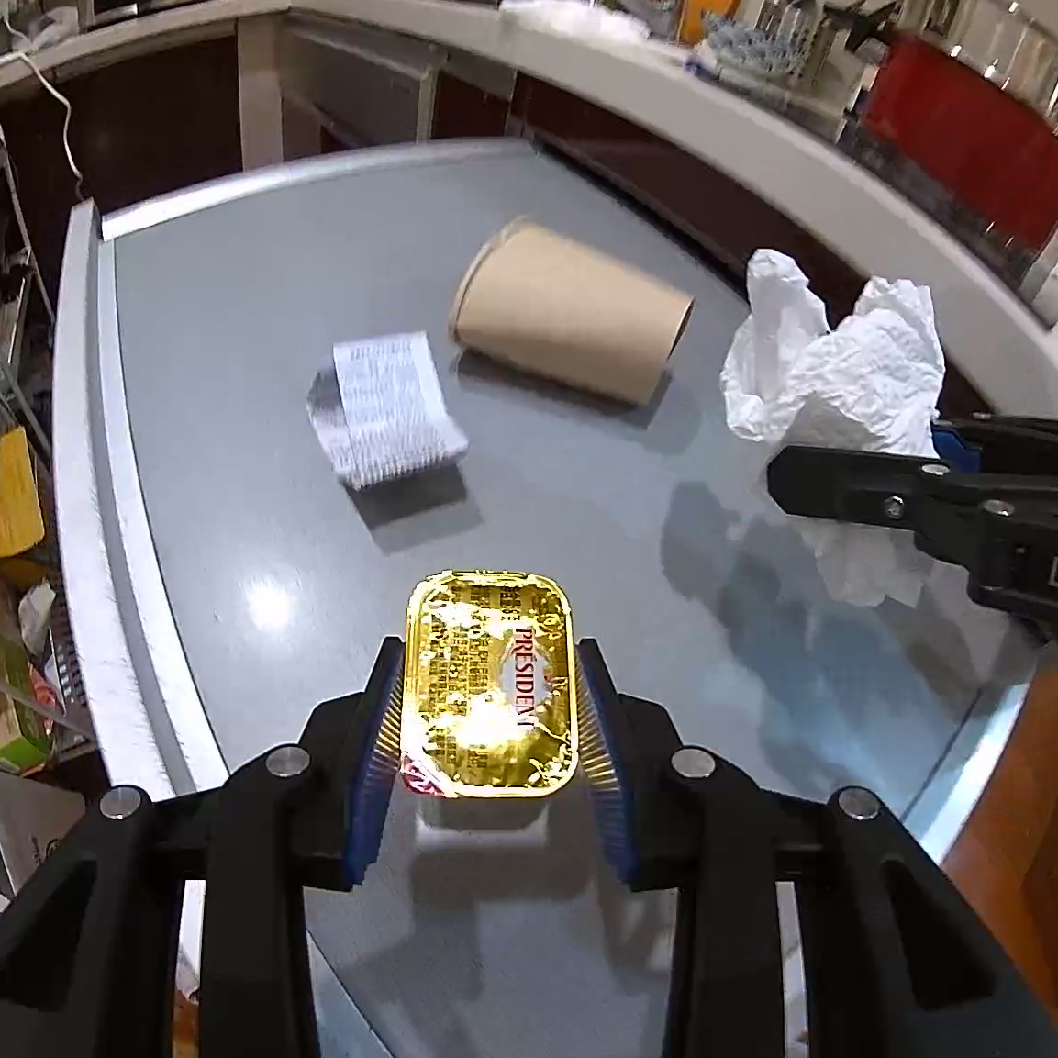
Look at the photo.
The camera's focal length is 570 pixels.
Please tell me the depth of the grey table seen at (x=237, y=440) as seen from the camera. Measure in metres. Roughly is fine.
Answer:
0.20
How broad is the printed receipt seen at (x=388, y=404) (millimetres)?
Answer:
52
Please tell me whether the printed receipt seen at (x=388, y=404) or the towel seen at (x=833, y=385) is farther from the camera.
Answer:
printed receipt
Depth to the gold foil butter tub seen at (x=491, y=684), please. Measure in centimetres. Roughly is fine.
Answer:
11
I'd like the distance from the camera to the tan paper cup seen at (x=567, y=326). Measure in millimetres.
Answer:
209
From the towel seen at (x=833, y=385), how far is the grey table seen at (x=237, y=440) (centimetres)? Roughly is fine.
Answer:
20
